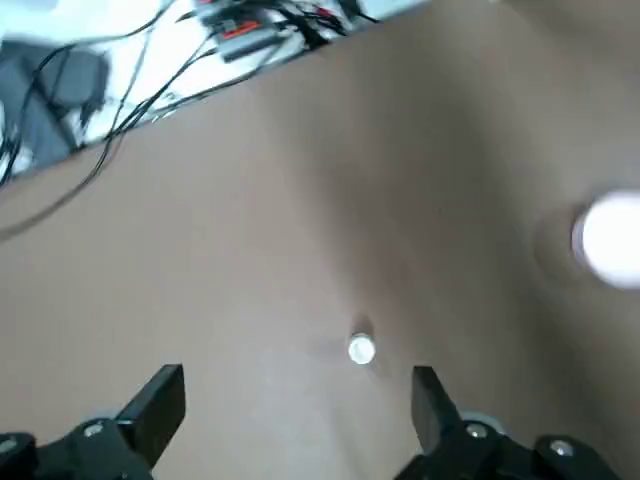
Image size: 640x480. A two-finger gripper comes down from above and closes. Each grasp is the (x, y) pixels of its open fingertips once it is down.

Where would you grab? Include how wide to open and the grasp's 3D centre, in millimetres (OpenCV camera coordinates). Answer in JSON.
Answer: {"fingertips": [[342, 353], [378, 338]], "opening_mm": 55, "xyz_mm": [55, 143, 550]}

